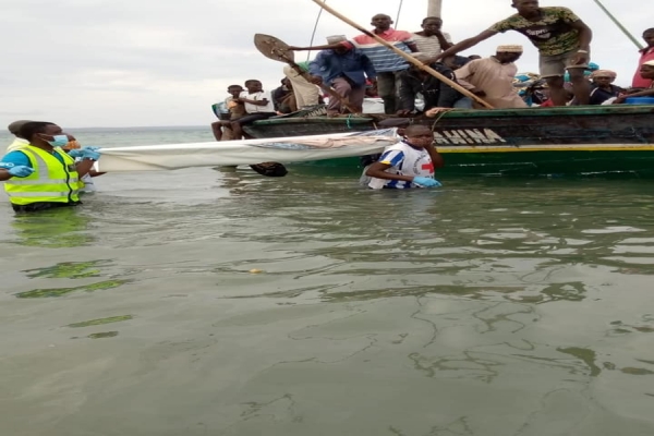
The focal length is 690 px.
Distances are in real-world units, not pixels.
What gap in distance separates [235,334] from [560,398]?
1.24 m

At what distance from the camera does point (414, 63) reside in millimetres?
8328

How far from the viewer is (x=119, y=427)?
1.94 meters

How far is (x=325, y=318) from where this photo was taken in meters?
2.86

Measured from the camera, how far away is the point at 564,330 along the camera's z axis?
2.61 metres

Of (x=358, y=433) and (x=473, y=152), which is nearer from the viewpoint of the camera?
(x=358, y=433)

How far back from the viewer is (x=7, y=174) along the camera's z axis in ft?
20.4

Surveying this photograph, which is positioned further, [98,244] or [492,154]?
[492,154]

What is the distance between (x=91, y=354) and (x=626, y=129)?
634 centimetres

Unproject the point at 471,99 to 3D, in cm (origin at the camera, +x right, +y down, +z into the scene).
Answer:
(180, -147, 860)

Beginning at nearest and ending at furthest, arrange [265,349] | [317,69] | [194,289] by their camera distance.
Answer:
[265,349], [194,289], [317,69]

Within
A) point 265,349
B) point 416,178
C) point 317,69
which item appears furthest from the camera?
point 317,69

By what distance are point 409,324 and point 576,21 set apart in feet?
18.6

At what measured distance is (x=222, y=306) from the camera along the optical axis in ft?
10.1

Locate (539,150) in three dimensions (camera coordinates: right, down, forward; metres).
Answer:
(2.42, -0.77, 7.91)

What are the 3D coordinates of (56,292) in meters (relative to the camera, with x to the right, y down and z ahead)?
(-1.33, 0.37, 3.41)

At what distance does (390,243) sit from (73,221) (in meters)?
2.93

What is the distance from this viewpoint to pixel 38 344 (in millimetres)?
2625

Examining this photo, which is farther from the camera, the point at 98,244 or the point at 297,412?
the point at 98,244

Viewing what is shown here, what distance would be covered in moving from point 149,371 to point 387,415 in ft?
2.81

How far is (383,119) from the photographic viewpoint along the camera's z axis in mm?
8727

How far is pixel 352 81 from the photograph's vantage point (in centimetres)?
985

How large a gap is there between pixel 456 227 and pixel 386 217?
692 mm
